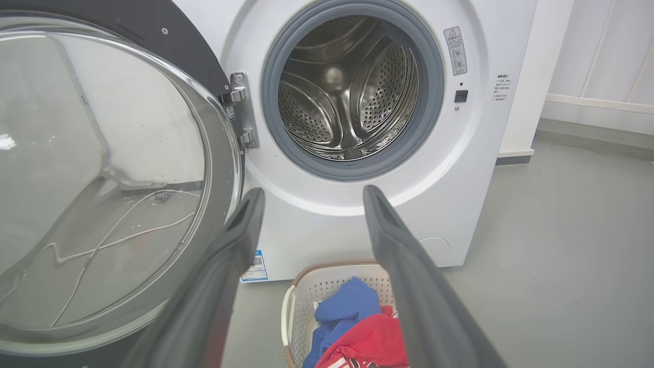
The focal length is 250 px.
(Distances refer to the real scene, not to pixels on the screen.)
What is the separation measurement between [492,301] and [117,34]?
85.7 cm

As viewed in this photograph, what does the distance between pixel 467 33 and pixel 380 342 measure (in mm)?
539

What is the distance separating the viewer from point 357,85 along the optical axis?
80.7 centimetres

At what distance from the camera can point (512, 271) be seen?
2.223 ft

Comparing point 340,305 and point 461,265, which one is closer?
point 340,305

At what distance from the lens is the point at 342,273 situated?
56.1 cm

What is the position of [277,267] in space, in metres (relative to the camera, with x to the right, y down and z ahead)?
(-0.122, 0.232, 0.638)

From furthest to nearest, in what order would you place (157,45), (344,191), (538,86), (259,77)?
1. (538,86)
2. (344,191)
3. (259,77)
4. (157,45)

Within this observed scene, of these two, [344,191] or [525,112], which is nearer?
[344,191]

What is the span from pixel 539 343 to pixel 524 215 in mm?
499

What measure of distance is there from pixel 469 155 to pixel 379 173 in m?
0.184

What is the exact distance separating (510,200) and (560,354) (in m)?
0.601

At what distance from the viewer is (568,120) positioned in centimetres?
147.3

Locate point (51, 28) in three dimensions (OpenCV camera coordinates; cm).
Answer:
(-23.4, -12.7, 19.7)

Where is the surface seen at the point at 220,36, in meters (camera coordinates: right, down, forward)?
(-0.167, -0.225, 0.396)

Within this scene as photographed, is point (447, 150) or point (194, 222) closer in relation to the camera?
point (194, 222)

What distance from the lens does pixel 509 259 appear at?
0.715m

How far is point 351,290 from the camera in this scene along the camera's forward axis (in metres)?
0.527

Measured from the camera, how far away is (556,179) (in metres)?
1.059

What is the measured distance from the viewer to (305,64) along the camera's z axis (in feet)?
2.502

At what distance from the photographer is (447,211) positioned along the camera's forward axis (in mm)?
578

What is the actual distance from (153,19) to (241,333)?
623 mm

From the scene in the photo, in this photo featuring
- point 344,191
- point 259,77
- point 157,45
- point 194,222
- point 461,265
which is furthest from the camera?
point 461,265
